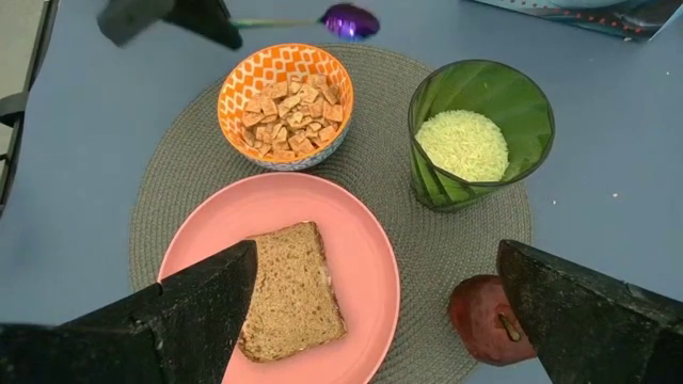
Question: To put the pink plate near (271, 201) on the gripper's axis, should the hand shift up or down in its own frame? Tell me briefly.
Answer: It's down in the gripper's frame.

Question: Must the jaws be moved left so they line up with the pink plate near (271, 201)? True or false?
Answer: True.

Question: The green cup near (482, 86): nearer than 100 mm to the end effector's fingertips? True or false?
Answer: False.

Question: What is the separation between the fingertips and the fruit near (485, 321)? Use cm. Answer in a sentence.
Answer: The fruit near (485, 321) is located 14.8 cm from the end effector's fingertips.

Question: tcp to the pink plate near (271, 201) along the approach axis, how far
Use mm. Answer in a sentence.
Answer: Along where the gripper points, the separation between its tips and the pink plate near (271, 201) is 194 mm.

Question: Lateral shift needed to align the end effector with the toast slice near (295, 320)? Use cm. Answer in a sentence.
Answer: I need to move sideways to line up with the toast slice near (295, 320), and the move is 4.9 cm left.

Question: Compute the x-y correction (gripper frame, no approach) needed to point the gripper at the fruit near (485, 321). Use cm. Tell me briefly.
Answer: The gripper should go 8.0 cm right and 9.6 cm down.

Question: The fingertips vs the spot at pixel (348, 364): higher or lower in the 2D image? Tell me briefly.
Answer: In the 2D image, the fingertips appear higher than the spot at pixel (348, 364).

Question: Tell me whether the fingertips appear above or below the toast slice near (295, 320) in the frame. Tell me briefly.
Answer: The fingertips appear above the toast slice near (295, 320) in the frame.

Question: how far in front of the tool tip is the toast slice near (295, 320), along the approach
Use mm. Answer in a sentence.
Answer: Ignoring sideways offset, the toast slice near (295, 320) is ahead of the fingertips along the approach axis by 128 mm.

